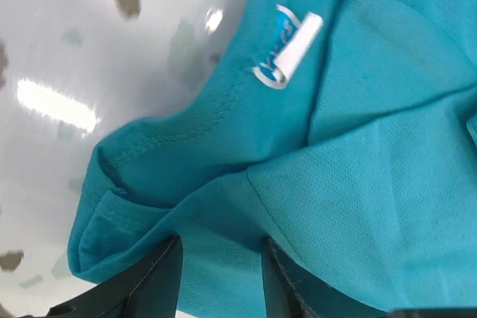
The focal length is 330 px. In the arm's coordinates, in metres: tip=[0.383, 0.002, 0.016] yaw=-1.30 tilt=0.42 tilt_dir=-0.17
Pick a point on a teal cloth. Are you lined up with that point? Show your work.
Teal cloth: pixel (365, 164)
Where the gripper would land: (220, 243)
Gap right in the image ≈ 0.062 m
Gap up in the image ≈ 0.037 m
Image right, in the arm's axes = (cos(yaw), sin(yaw)) = (cos(-1.30), sin(-1.30)) = (0.267, -0.964)
Image up, in the arm's axes = (-sin(yaw), cos(yaw)) = (0.964, 0.267)
Move = gap right * image right + gap up * image up = 0.062 * (0.267, -0.964) + 0.037 * (0.964, 0.267) = (0.052, -0.050) m
Goal = tip + move = (0.383, 0.002) + (0.052, -0.050) = (0.435, -0.048) m
Distance to move = sqrt(0.052^2 + (-0.050)^2) = 0.072 m
Lined up (within 0.02 m)? 0.072 >= 0.02, so no
